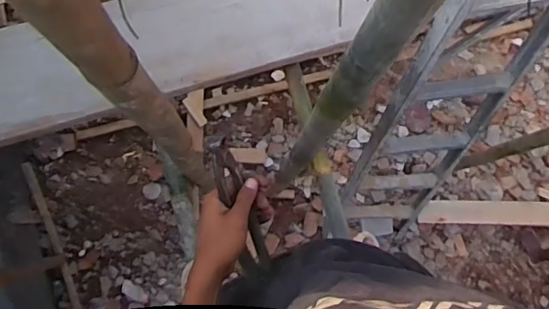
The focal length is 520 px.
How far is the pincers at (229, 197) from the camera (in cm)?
62.3
